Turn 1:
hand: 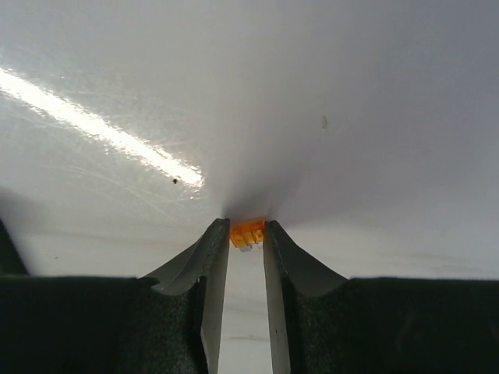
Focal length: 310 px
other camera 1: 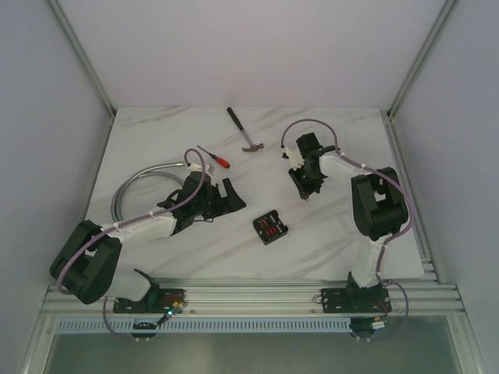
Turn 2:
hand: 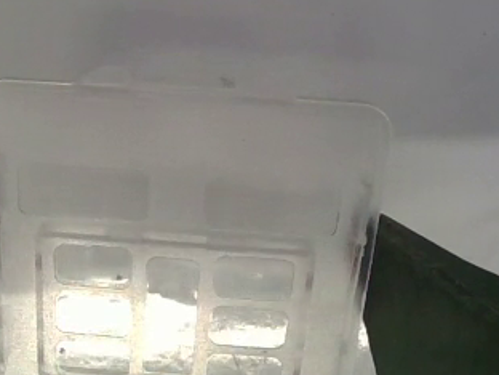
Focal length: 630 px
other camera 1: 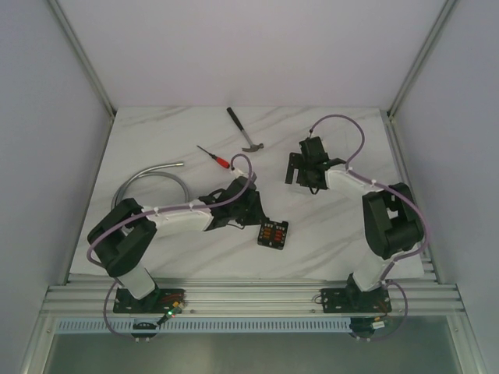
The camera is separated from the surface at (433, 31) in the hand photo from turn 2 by 0.175m.
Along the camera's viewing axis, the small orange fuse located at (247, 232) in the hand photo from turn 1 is 0.149m out.
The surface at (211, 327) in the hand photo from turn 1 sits 0.092m from the camera.
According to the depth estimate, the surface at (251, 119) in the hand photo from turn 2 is 0.127m from the camera.
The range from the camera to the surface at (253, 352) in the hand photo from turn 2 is 0.144m.
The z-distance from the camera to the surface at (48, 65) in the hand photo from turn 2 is 0.184m.
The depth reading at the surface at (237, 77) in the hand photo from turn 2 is 0.182m.
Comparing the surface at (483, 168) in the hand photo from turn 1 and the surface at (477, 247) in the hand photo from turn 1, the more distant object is the surface at (477, 247) in the hand photo from turn 1.
